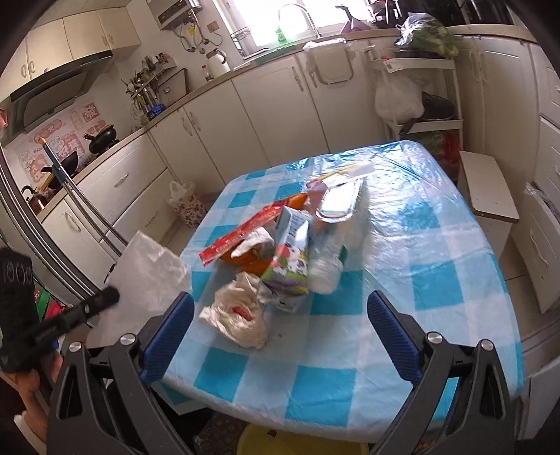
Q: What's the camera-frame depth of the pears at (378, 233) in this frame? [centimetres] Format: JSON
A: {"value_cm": null}
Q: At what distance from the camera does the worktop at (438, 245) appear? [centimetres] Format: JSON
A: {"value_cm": 20.5}
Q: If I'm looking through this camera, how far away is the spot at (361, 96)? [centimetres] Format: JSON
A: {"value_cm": 82.7}
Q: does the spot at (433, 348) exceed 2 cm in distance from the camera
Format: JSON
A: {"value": true}
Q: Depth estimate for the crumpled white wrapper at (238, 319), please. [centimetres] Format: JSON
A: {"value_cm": 21.3}
